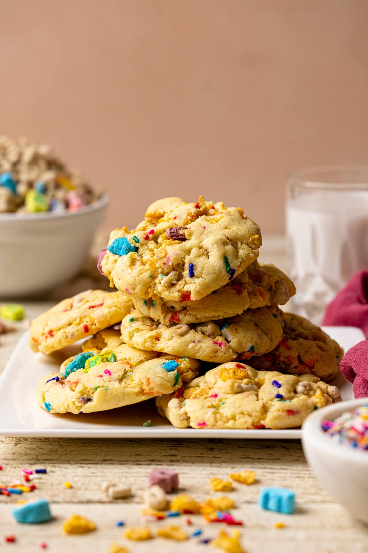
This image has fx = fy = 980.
Prompt: How long is the cookie at column 245, row 399, as best you can tell?
Response: 0.079 metres

Prompt: What's the actual width across the stack of cookies at column 189, row 327?
Response: 0.140 metres

Prompt: I'd like the distance from the camera to the cookie at column 245, row 399.
Response: 0.425 metres

Prompt: How far is the blue marshmallow on table at column 32, row 512 from where the picture was taken?
Response: 0.381 metres

